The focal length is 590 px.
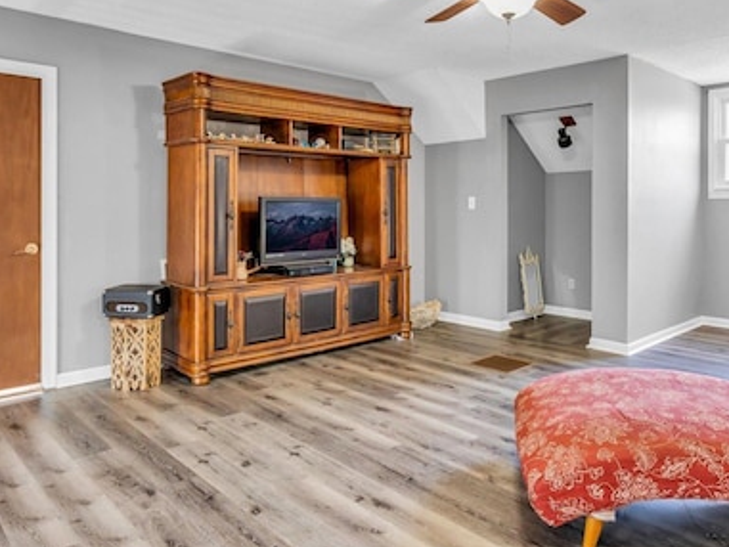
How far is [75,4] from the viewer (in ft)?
12.1

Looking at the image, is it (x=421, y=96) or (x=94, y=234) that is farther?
(x=421, y=96)

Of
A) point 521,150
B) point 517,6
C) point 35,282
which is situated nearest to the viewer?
point 517,6

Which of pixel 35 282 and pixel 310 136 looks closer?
pixel 35 282

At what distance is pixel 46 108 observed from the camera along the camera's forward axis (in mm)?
3998

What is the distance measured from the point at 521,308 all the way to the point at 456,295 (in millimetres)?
804

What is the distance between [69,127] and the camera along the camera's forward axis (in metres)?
4.10

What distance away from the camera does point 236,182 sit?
4301mm

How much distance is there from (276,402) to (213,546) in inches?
61.7

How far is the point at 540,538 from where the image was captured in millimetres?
2268

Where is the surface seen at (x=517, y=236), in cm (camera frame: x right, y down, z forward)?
(169, -42, 637)

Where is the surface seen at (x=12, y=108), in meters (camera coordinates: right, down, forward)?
(-2.29, -1.09, 3.90)

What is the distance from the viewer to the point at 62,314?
4185 millimetres

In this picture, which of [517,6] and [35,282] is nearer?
[517,6]

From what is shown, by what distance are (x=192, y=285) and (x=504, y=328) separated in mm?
3099

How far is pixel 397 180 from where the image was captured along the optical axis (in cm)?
534

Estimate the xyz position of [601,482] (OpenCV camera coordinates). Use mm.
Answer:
(813, 709, 2023)

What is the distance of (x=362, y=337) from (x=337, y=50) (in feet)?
8.00

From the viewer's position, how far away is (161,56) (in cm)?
445

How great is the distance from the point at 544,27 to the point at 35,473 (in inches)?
158

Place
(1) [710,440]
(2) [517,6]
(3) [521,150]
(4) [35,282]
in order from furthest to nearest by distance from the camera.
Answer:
(3) [521,150]
(4) [35,282]
(2) [517,6]
(1) [710,440]

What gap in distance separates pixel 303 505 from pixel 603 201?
370cm

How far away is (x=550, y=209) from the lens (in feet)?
21.8
